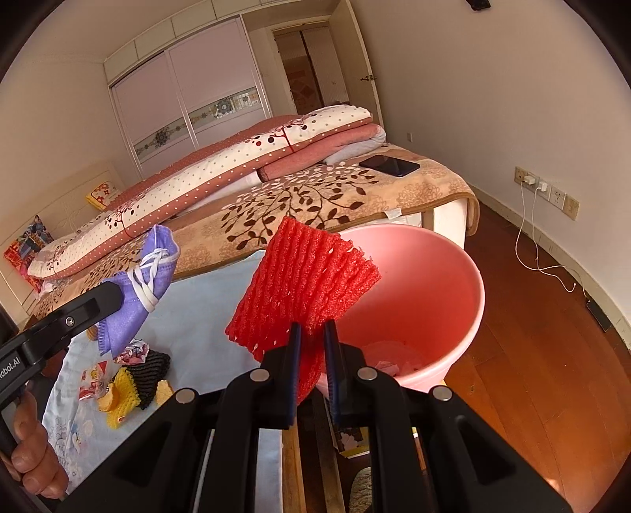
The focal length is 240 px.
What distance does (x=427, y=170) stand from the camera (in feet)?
1.507

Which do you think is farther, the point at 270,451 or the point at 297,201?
the point at 297,201

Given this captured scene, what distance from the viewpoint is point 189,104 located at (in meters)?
1.932

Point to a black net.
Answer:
[156,367]

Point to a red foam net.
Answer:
(303, 284)

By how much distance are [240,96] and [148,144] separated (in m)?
1.233

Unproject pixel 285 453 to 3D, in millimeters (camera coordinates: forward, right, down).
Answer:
(158, -23, 154)

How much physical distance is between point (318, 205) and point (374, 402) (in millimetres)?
437

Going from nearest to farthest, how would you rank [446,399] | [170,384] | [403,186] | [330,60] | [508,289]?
[446,399]
[170,384]
[403,186]
[508,289]
[330,60]

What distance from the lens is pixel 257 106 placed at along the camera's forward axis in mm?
2076

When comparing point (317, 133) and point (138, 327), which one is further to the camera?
point (317, 133)

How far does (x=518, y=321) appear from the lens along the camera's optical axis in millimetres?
598

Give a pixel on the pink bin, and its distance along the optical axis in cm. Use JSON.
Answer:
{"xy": [445, 292], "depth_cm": 25.2}

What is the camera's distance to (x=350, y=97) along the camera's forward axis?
2705mm

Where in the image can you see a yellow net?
(124, 390)

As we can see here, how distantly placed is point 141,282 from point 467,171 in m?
1.743

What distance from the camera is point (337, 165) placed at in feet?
2.043

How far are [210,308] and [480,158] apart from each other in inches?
61.49

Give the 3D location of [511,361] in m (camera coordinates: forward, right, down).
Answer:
(0.512, 0.599, 0.283)

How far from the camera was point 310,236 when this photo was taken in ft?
0.410

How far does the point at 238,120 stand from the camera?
213.8cm
